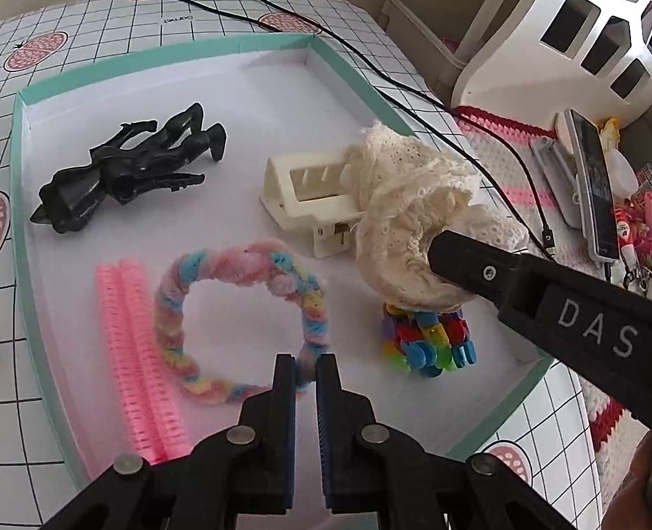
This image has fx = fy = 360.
The spot at (x=222, y=372) lies at roughly 145 mm from the camera.
Between the spot at (x=373, y=520) and the spot at (x=141, y=128), the one closer to the camera is the spot at (x=373, y=520).
Depth comparison of the spot at (x=427, y=182) and the spot at (x=182, y=486): the farther is the spot at (x=427, y=182).
Checking the spot at (x=197, y=373) against the spot at (x=228, y=221), the farther from the camera turns out to be the spot at (x=228, y=221).
The distance from the spot at (x=182, y=486) to the spot at (x=228, y=221) is 141 mm.
